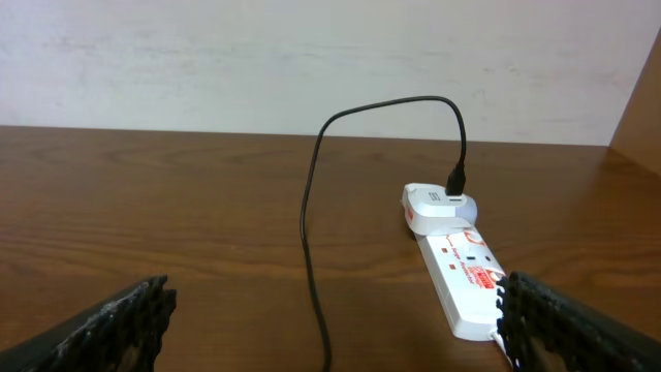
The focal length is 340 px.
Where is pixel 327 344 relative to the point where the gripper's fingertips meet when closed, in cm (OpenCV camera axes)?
(0.1, 9.3, 17.3)

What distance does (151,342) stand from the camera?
9.0 centimetres

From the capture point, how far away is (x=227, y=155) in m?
0.55

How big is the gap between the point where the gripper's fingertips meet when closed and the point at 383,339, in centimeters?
20.5

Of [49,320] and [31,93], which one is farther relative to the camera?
[31,93]

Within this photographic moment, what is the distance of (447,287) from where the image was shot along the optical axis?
293 mm

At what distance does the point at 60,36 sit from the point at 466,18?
0.65 metres

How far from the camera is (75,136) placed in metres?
0.59

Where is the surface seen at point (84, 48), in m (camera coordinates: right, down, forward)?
(-0.397, -0.223, 0.542)

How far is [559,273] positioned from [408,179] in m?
0.22

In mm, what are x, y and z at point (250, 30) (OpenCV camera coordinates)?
(-123, -246, 534)

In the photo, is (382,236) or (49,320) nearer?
(49,320)

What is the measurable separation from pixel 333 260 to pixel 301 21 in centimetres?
38.6

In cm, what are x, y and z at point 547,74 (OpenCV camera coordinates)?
(38.2, -19.0, 57.6)

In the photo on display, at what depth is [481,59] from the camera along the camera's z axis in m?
0.56

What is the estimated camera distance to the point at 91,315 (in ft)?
0.24

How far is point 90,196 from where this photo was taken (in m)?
0.44

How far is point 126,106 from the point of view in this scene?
592 mm

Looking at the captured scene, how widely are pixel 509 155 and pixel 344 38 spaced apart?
348 millimetres

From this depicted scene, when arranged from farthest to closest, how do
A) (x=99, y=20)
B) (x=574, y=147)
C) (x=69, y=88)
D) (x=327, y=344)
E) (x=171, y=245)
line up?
(x=574, y=147), (x=69, y=88), (x=99, y=20), (x=171, y=245), (x=327, y=344)

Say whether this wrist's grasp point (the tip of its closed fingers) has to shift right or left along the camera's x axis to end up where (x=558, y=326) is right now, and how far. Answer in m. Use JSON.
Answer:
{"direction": "right", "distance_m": 0.048}

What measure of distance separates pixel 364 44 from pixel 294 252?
1.209 feet

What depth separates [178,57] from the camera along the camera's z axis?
552mm

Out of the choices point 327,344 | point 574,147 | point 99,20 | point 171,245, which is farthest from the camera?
point 574,147

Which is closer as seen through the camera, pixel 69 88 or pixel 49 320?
pixel 49 320

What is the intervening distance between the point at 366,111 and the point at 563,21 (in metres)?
0.34

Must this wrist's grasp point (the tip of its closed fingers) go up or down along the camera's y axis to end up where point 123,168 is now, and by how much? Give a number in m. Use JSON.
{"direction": "up", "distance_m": 0.058}
